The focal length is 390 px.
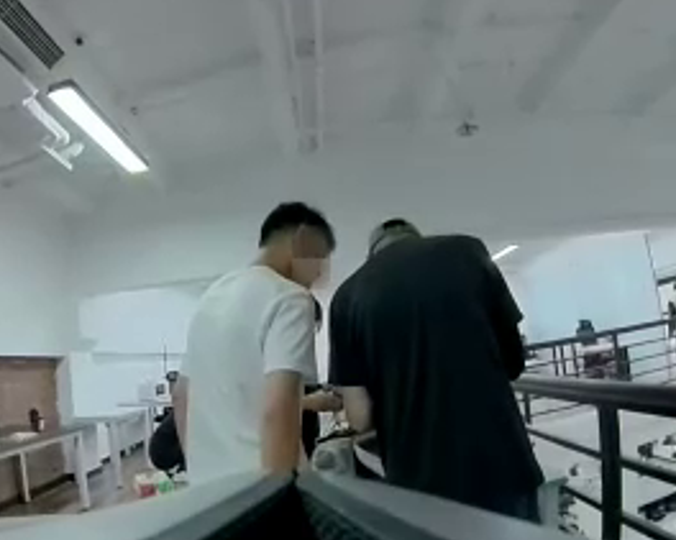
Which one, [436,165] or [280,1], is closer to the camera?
[280,1]

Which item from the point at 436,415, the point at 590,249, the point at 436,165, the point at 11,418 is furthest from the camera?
the point at 590,249

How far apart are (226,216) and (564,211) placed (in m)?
3.621

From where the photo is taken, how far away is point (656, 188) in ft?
13.151

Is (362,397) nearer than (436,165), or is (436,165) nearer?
(362,397)

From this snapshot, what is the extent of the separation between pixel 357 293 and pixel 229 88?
9.115 feet

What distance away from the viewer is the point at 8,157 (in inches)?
88.01

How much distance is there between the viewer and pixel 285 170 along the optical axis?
3.927 m

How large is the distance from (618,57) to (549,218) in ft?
5.879

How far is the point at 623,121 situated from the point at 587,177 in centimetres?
104.4

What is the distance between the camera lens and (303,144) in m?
3.922

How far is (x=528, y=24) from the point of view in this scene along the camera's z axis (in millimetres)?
2874

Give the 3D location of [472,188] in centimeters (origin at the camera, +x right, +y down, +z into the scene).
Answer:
(140.5, -85.8, 394.5)

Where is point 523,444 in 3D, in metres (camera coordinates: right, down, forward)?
(0.408, 0.372, 0.759)

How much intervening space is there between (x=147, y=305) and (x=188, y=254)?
0.937 metres

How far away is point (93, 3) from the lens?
1858mm

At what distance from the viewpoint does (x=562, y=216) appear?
3.951 metres

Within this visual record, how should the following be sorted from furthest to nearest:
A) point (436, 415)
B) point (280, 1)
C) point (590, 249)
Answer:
1. point (590, 249)
2. point (280, 1)
3. point (436, 415)

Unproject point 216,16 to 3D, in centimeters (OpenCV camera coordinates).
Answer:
(-78.5, -172.2, 228.6)

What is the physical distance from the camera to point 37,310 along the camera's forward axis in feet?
10.457

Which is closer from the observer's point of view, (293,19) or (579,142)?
(293,19)

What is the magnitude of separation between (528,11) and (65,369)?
553.8cm

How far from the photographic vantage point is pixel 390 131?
4009 millimetres
